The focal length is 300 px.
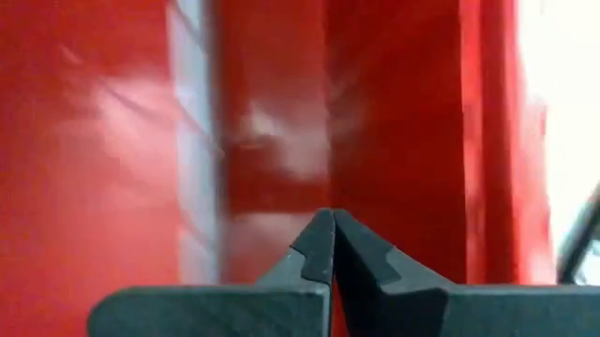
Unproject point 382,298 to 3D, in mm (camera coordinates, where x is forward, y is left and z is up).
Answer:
(57, -15, -24)

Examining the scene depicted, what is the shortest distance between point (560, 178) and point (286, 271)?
378mm

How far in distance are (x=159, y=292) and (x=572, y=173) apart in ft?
1.369

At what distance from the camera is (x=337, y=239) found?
0.288ft

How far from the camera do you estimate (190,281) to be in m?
0.206

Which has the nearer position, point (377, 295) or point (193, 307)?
point (193, 307)

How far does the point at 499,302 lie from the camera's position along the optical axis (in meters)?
0.035

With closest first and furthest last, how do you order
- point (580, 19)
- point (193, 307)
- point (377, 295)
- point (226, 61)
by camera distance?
point (193, 307)
point (377, 295)
point (226, 61)
point (580, 19)

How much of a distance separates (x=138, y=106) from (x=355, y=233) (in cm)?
17.9

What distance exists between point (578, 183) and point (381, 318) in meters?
0.386

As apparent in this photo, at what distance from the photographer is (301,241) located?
79 millimetres

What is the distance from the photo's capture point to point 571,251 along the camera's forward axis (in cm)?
32.0

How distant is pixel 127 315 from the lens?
1.41 inches

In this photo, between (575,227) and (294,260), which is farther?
(575,227)

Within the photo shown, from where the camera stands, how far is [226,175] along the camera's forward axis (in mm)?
223

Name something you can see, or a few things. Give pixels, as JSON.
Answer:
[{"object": "divider", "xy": [192, 140]}]

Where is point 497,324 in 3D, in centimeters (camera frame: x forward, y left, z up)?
(3.6, -2.3, -1.9)

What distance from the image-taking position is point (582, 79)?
0.320 m
